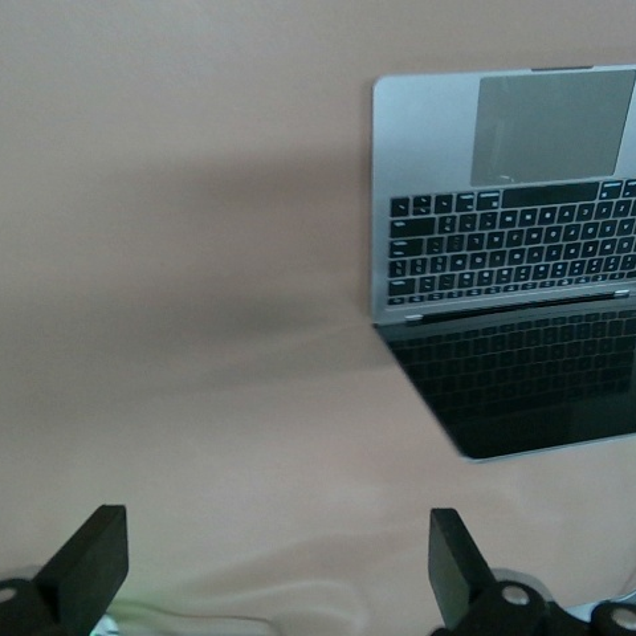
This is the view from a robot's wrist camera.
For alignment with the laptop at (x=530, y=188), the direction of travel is right.
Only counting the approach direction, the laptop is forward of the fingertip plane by 29 centimetres.
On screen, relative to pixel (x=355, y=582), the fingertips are higher.
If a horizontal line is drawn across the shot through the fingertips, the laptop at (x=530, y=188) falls above it.
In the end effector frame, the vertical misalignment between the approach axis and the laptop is 15 centimetres up.
